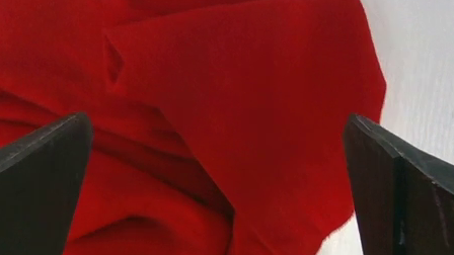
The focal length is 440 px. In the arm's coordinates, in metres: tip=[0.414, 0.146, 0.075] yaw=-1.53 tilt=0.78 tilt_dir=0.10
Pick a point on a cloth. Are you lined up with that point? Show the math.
Cloth: pixel (210, 56)
Going straight down, the gripper lands at: (217, 114)
Error right in the image ≈ -0.003 m
Error up in the image ≈ 0.023 m
Image right, in the arm's axes = (cos(yaw), sin(yaw)) = (cos(-1.53), sin(-1.53)) = (0.041, -0.999)
Image up, in the arm's axes = (-sin(yaw), cos(yaw)) = (0.999, 0.041)
Move = error right × image right + error up × image up = -0.003 × (0.041, -0.999) + 0.023 × (0.999, 0.041) = (0.023, 0.004) m
New position = tip + move = (0.414, 0.146) + (0.023, 0.004) = (0.437, 0.150) m
Length of the move = √(0.023² + 0.004²) = 0.023 m
Lined up (within 0.02 m)? 0.023 ≥ 0.02, so no
